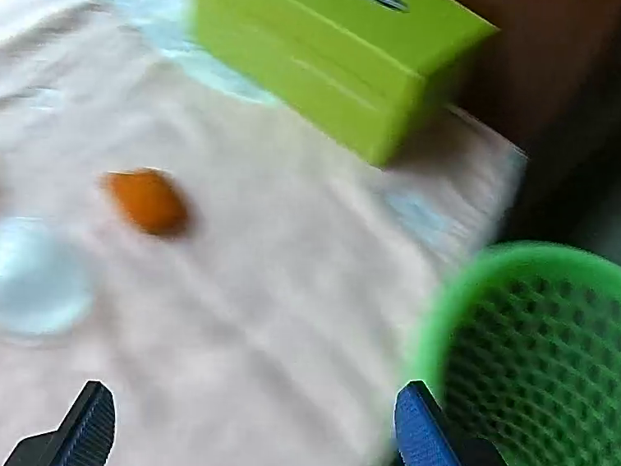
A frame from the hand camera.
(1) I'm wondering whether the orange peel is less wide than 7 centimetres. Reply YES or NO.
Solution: YES.
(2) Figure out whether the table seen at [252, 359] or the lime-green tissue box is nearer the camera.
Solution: The table.
